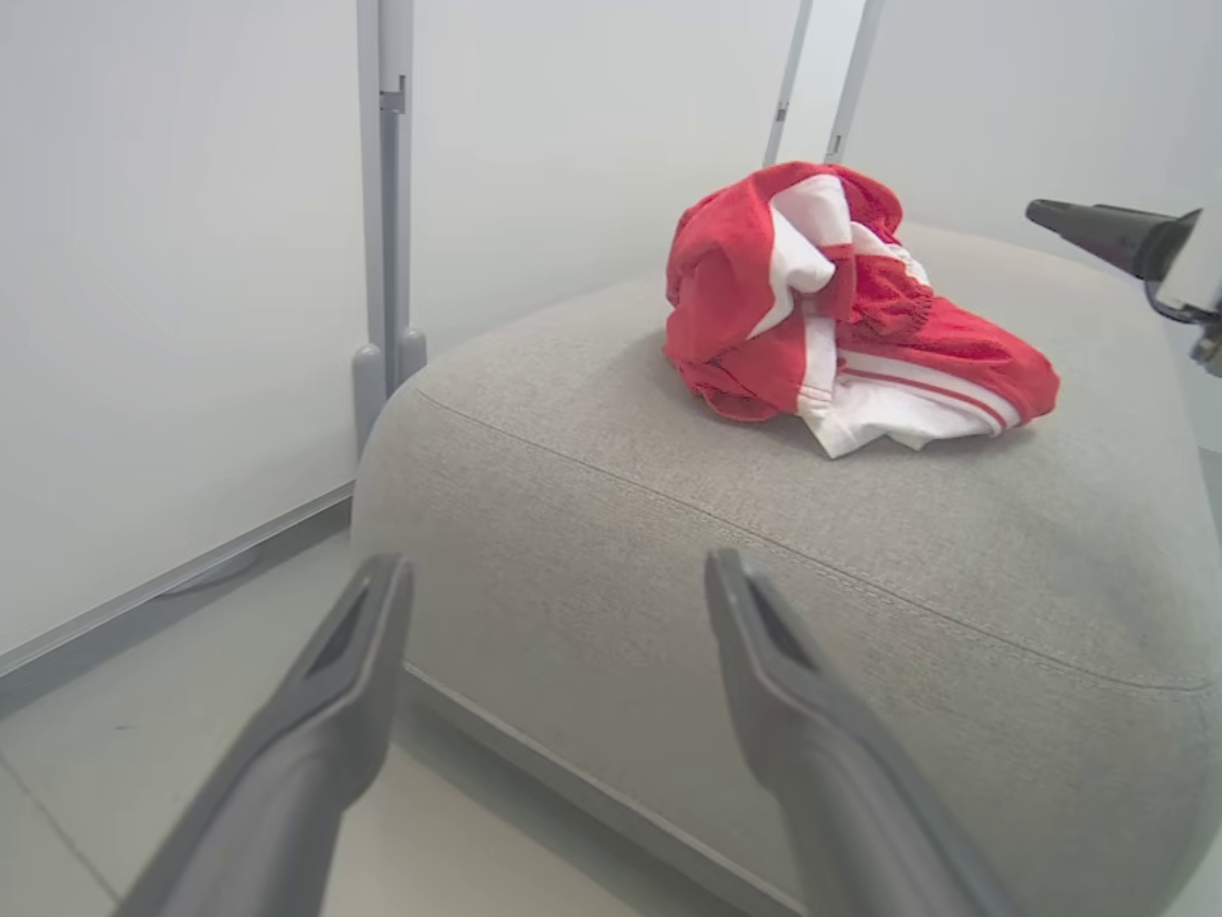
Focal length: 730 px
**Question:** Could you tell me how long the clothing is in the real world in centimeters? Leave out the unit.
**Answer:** 19.1

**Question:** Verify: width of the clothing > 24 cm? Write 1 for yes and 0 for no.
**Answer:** 0

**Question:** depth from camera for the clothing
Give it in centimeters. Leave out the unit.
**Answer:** 42.9

